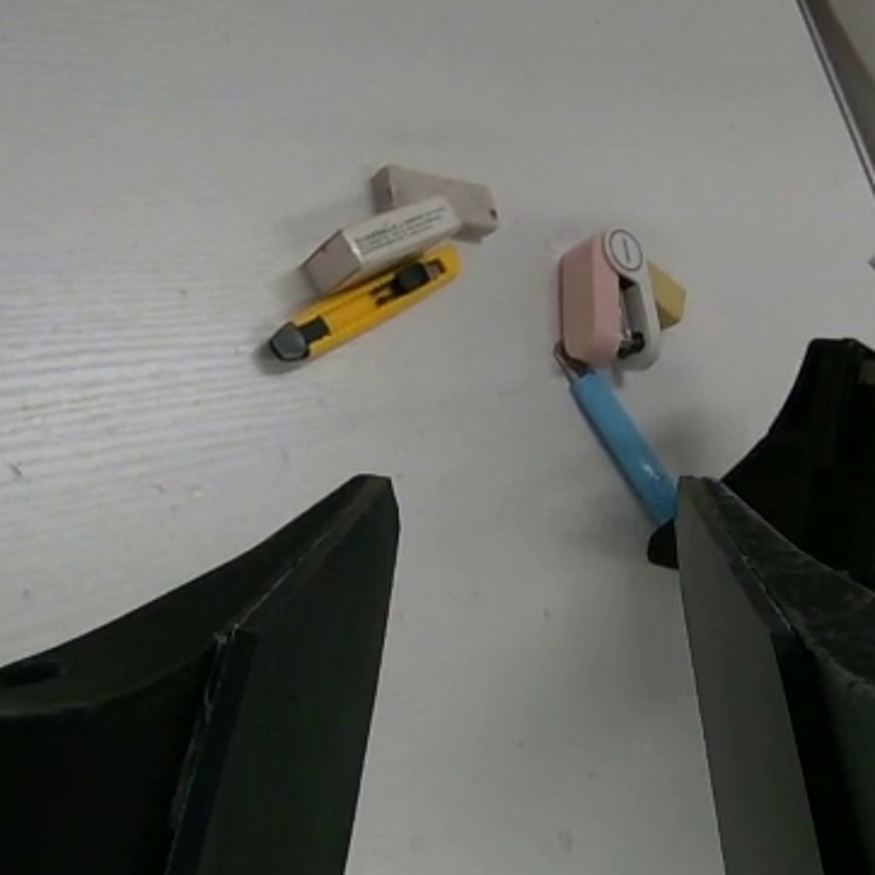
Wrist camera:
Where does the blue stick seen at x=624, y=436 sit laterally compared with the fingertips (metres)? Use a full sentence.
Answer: The left-right offset of the blue stick seen at x=624, y=436 with respect to the end effector is 0.031 m to the right.
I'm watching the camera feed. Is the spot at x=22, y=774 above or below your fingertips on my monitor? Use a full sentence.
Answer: The spot at x=22, y=774 appears below the fingertips in the 2D image.
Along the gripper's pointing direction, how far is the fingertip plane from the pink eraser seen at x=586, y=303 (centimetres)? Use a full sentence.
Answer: Projected onto the approach axis, the distance from the fingertips to the pink eraser seen at x=586, y=303 comes to 21.2 cm.
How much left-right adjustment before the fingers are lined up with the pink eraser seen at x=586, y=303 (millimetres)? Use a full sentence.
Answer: The arm's lateral step to align the jaws with the pink eraser seen at x=586, y=303 is 14 mm to the right.
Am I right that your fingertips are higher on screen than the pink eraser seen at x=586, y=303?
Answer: No.
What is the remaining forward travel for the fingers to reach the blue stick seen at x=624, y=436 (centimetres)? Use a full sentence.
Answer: Along the tool axis, the blue stick seen at x=624, y=436 sits beyond the tool tip by 16.9 cm.
